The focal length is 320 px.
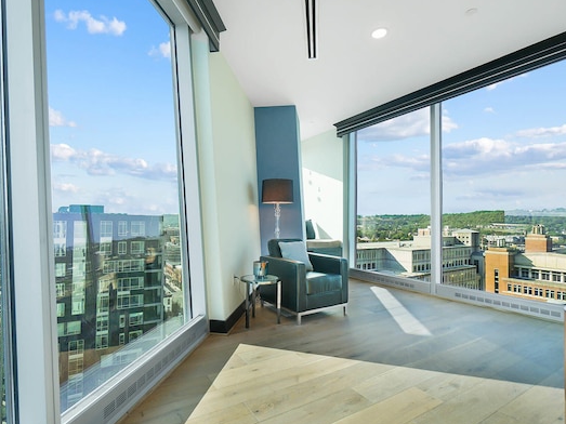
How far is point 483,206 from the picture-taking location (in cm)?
396

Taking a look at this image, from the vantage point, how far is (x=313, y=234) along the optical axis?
618cm

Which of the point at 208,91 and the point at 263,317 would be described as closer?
the point at 208,91

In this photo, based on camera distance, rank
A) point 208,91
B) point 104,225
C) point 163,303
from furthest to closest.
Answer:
point 208,91 > point 163,303 > point 104,225

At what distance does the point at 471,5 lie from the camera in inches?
106

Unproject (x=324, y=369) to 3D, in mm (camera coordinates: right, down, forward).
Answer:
(292, 1133, 2253)

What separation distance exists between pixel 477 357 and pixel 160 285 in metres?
2.50

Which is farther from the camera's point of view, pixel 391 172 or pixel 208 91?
pixel 391 172

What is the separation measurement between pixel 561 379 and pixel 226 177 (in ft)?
10.0

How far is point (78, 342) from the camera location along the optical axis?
1556mm

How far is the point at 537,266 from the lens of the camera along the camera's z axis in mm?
3519

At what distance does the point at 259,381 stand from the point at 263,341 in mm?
709

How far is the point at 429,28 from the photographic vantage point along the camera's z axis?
299 centimetres

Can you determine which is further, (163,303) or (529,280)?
(529,280)

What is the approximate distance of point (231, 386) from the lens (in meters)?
2.01

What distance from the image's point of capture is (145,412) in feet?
5.66

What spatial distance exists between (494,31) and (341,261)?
265cm

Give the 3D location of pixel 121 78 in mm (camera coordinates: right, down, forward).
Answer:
(-1062, -875, 2062)

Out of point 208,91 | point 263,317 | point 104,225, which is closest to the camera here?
point 104,225

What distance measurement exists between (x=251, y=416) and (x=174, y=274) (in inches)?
50.7

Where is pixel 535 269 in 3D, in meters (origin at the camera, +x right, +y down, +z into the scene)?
(2.75, 0.64, 3.53)

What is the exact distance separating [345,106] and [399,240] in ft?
7.38

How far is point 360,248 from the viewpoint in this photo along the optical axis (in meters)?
5.66
